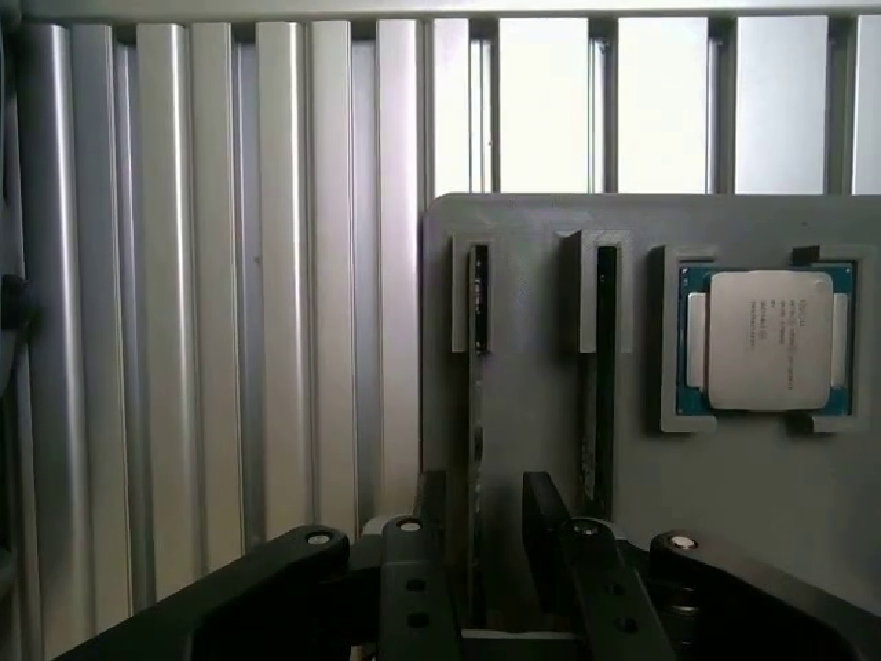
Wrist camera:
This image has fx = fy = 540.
Input: Let's figure out how wide the processor chip at pixel (768, 331) is.
Output: ~0.04 m
Input: How far back from the lens is the processor chip at pixel (768, 331)?
Output: ~0.16 m
